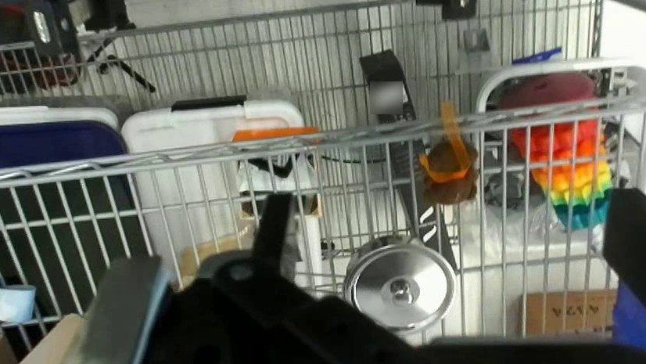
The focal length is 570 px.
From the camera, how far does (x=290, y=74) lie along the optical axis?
1083mm

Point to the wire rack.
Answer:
[350, 135]

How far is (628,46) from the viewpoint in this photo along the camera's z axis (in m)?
1.021

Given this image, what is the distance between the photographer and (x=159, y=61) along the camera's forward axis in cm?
107.9

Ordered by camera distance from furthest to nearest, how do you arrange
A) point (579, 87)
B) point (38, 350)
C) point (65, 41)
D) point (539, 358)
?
1. point (579, 87)
2. point (38, 350)
3. point (65, 41)
4. point (539, 358)

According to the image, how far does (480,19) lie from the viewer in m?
1.005

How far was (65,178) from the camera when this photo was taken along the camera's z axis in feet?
1.612

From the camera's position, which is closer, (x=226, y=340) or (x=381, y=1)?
(x=226, y=340)

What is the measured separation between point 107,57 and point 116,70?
0.094 feet

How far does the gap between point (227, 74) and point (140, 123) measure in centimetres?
23.4

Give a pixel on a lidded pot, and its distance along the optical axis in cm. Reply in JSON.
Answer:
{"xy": [369, 247], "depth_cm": 52.8}

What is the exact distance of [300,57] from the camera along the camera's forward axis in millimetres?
1067

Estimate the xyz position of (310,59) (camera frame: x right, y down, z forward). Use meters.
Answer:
(-0.022, -0.231, 1.068)

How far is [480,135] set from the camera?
0.473 metres

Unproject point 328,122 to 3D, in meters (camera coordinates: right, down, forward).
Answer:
(0.011, -0.118, 1.126)

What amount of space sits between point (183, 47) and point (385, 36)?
1.224 ft

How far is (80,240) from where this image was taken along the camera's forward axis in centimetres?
53.5

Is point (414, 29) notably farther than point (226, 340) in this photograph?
Yes

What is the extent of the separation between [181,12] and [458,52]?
20.31 inches
